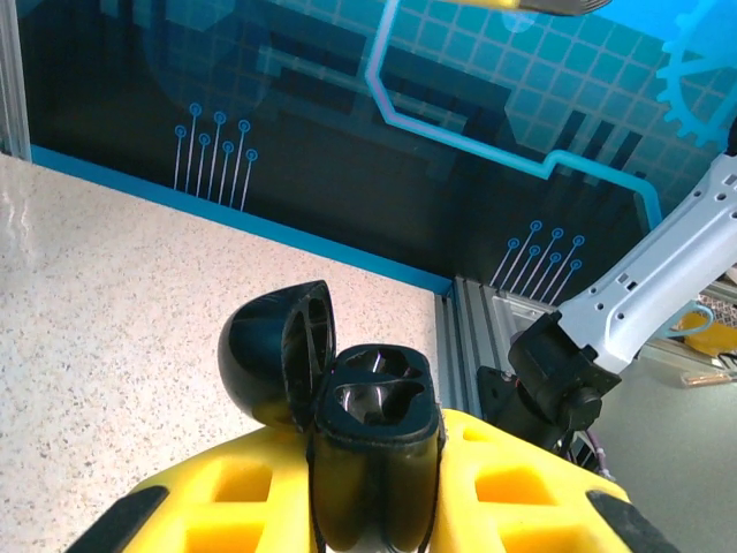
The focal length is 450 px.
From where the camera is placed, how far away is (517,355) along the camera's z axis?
0.429 metres

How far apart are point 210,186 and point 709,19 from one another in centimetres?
70.4

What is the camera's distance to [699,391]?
0.692m

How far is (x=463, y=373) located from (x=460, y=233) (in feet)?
0.787

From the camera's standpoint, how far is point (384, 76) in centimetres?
60.2

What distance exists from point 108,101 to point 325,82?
12.87 inches

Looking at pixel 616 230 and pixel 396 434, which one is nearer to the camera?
pixel 396 434

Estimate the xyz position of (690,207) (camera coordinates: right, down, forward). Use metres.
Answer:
(0.260, -0.055, 0.358)

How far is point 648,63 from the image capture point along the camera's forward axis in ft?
1.848

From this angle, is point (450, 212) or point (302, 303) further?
point (450, 212)

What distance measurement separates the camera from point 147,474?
1.118ft

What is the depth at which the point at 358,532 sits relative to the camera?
0.225 ft

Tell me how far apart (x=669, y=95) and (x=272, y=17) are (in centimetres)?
52.8

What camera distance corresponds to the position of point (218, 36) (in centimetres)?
59.6

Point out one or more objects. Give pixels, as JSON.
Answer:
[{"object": "charging case", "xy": [374, 421]}]

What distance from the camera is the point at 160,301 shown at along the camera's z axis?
1.622 feet

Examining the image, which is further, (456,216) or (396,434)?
(456,216)

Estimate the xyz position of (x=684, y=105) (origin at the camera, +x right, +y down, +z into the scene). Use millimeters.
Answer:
(417, -225, 585)
